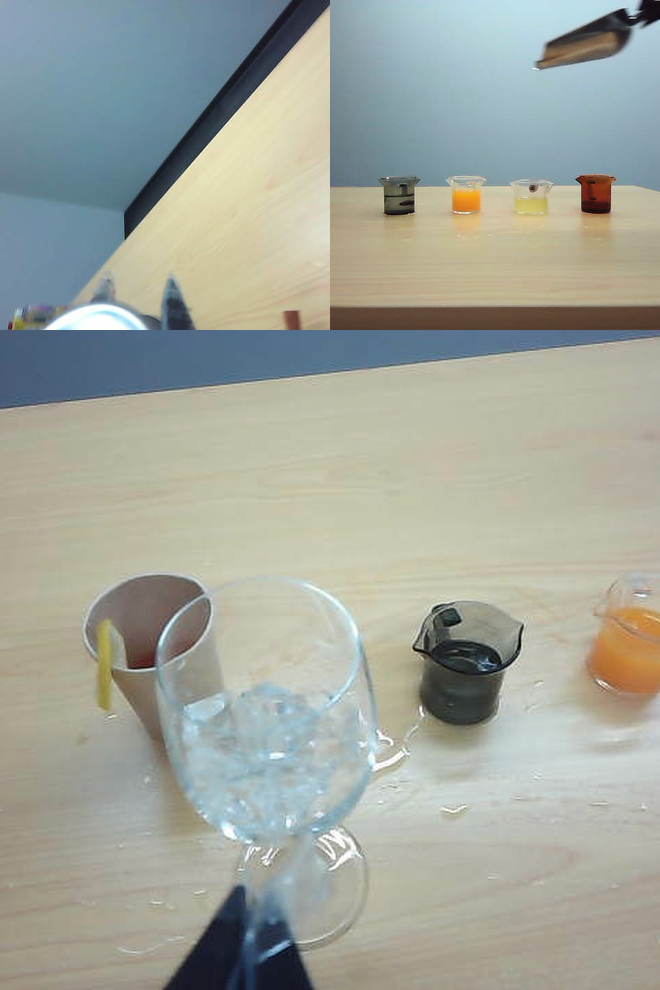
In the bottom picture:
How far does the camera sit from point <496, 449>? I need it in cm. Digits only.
60.5
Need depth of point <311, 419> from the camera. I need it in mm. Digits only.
654
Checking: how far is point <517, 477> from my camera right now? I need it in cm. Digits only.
57.5
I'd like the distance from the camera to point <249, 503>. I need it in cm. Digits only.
56.6
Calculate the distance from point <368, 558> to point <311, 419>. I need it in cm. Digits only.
22.4
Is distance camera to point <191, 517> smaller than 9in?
No
